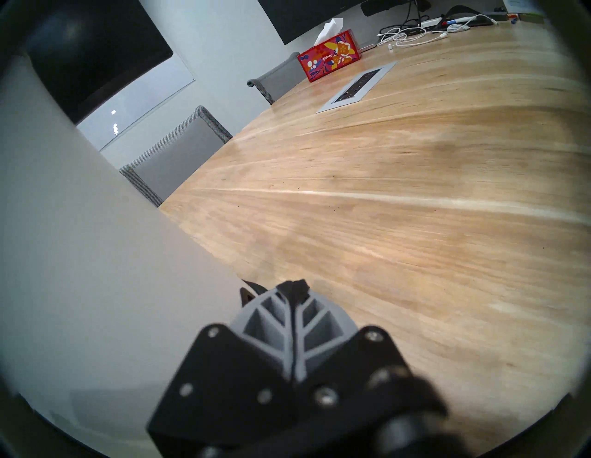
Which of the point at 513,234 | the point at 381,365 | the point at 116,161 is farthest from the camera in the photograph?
the point at 116,161

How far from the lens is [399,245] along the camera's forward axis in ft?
0.534

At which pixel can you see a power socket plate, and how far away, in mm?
(358, 86), 500 mm

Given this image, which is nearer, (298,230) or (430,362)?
(430,362)

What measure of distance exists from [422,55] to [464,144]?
457mm

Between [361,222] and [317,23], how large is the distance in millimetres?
1431

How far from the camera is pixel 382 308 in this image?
0.138m

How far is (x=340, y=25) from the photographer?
770 millimetres

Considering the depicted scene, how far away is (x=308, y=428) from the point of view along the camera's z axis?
1.72 inches

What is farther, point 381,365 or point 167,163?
point 167,163

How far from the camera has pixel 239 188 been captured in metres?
0.416

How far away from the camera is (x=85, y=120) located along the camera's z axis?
66.43 inches

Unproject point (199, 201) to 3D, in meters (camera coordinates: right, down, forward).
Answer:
(-0.217, -0.061, 0.504)

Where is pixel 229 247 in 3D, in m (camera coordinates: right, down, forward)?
(-0.084, 0.026, 0.289)

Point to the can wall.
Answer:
(79, 255)

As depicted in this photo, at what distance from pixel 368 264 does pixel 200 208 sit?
0.392 meters

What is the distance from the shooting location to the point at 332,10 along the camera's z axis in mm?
969

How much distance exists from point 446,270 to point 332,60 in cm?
97.7

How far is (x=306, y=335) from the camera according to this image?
7.8cm
